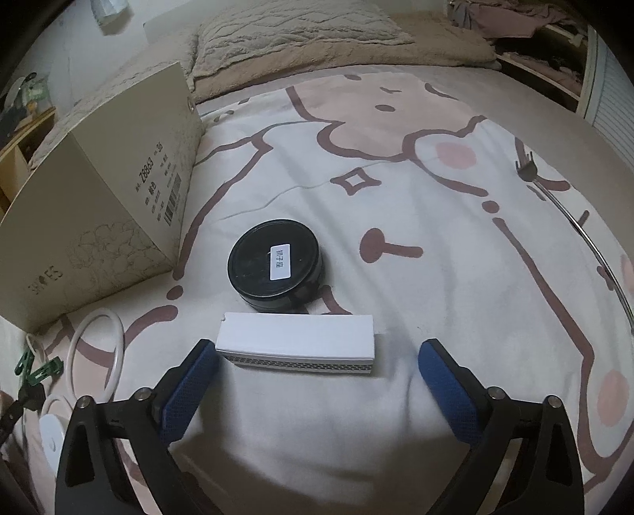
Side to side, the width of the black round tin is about 4.5 centimeters.
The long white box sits 9.0 centimeters from the camera.
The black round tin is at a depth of 11.5 centimeters.
